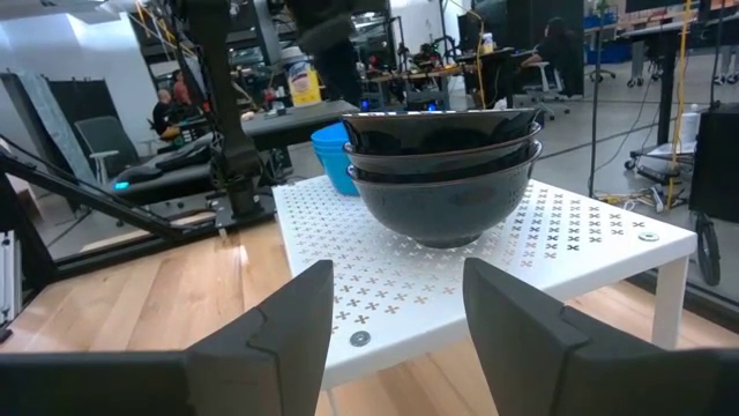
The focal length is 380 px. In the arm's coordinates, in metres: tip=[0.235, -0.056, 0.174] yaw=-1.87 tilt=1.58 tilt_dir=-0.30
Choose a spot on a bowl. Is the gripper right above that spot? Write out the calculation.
Bowl: pixel (442, 213)
Where the gripper would land: below the picture
Offset right in the picture ≈ 0.027 m
Offset up in the picture ≈ 0.091 m
Picture right, in the arm's axes = (cos(yaw), sin(yaw)) = (cos(-1.87), sin(-1.87)) = (-0.295, -0.956)
Picture up, in the arm's axes = (-sin(yaw), cos(yaw)) = (0.956, -0.295)
Move = offset right × picture right + offset up × picture up = 0.027 × (-0.295, -0.956) + 0.091 × (0.956, -0.295) = (0.079, -0.053) m
Target = tip + move = (0.235, -0.056) + (0.079, -0.053) = (0.314, -0.109) m
Distance to move = √(0.079² + (-0.053)²) = 0.095 m
Lined up (within 0.02 m)? 0.095 ≥ 0.02, so no
